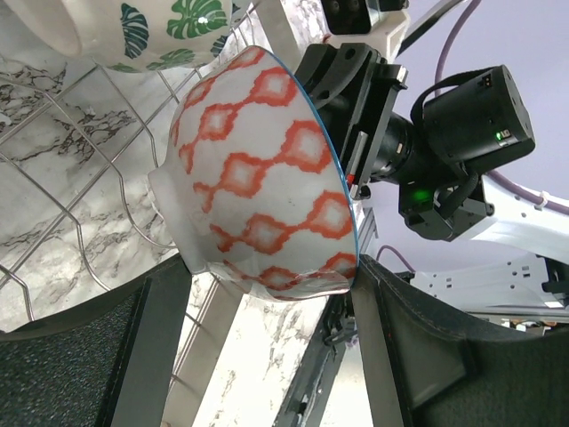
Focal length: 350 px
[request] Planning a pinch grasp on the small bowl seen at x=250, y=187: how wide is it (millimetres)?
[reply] 66 millimetres
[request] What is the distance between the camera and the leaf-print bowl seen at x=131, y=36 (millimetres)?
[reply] 139 millimetres
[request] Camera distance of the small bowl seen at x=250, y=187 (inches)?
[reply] 4.4 inches
